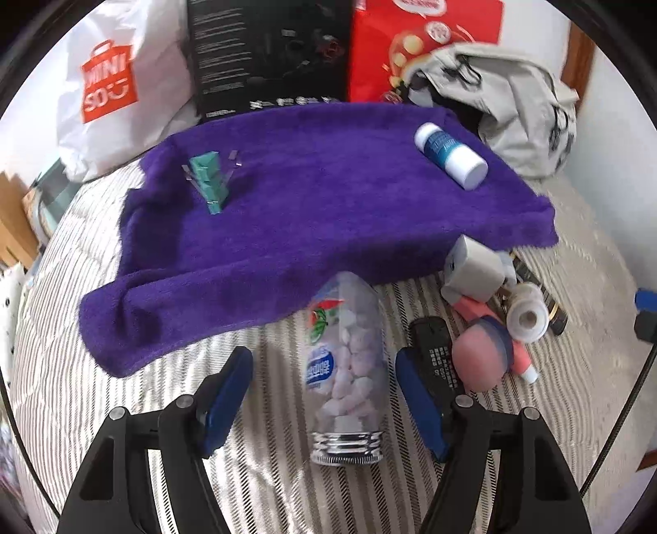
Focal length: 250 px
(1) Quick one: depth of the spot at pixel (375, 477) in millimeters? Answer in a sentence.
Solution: By my estimate, the spot at pixel (375, 477) is 93 mm from the camera.
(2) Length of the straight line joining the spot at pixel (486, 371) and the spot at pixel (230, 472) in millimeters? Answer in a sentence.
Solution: The spot at pixel (486, 371) and the spot at pixel (230, 472) sit about 135 mm from each other.
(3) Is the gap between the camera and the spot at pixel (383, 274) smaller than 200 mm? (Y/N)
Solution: Y
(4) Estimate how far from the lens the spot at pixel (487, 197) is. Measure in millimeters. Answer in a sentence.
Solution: In this image, the depth of the spot at pixel (487, 197) is roughly 199 mm.
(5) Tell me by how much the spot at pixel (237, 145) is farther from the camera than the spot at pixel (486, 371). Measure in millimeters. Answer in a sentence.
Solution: The spot at pixel (237, 145) is more remote from the camera than the spot at pixel (486, 371) by 118 mm.
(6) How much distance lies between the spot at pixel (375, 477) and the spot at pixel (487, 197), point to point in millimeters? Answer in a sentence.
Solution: Between the spot at pixel (375, 477) and the spot at pixel (487, 197), the distance is 246 mm.
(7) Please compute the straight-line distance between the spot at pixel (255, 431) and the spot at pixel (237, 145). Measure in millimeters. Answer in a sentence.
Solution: Going straight from the spot at pixel (255, 431) to the spot at pixel (237, 145) covers 248 mm.
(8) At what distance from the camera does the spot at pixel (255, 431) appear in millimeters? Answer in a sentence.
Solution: The distance between the lens and the spot at pixel (255, 431) is 105 mm.
